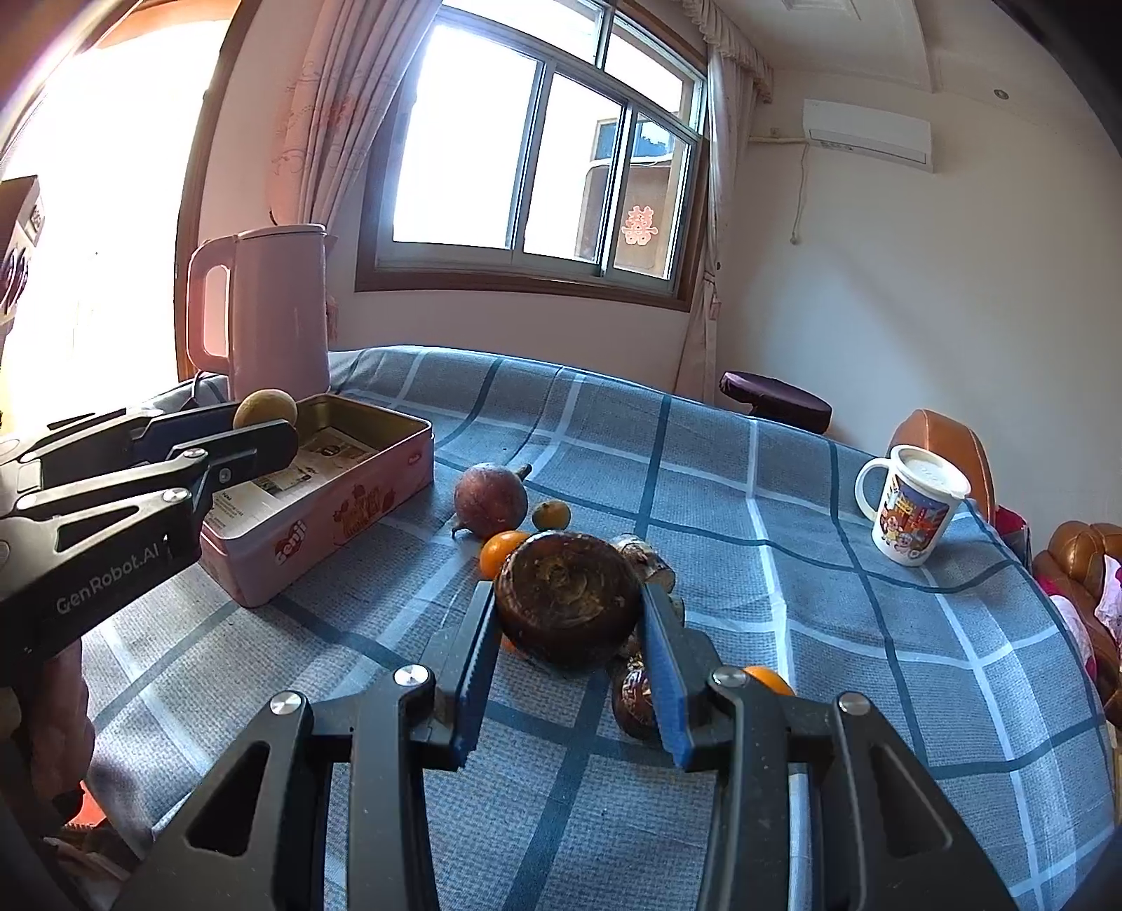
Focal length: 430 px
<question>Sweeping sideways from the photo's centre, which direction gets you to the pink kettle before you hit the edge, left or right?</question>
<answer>left</answer>
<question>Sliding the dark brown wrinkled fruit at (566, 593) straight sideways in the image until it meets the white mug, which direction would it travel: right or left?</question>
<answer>right</answer>
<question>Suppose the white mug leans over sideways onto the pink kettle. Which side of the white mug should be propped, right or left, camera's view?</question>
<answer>left</answer>
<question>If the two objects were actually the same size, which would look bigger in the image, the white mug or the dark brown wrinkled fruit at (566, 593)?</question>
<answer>the dark brown wrinkled fruit</answer>
